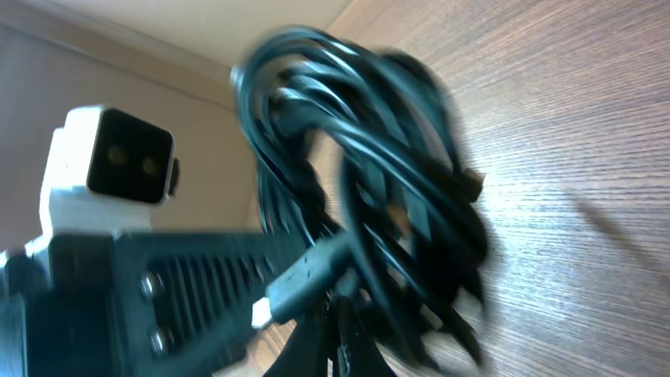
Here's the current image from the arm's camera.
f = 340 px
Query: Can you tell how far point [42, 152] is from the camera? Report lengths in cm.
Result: The estimated depth of point [42, 152] from the camera is 76.8 cm.
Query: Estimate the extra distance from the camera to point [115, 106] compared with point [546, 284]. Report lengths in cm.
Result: Behind point [546, 284], at a greater camera distance, sits point [115, 106], by 62.7 cm.
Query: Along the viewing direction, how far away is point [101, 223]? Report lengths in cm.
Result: Looking through the camera, point [101, 223] is about 14.8 cm away.
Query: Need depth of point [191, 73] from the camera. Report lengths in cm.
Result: Along the camera's viewing axis, point [191, 73] is 88.2 cm out.
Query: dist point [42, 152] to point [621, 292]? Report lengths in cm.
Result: Measured point to point, point [42, 152] and point [621, 292] are 101.3 cm apart.
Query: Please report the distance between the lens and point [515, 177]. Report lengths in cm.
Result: From the look of it, point [515, 177] is 23.2 cm from the camera.
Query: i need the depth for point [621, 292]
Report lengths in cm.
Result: Along the camera's viewing axis, point [621, 292] is 16.5 cm out.
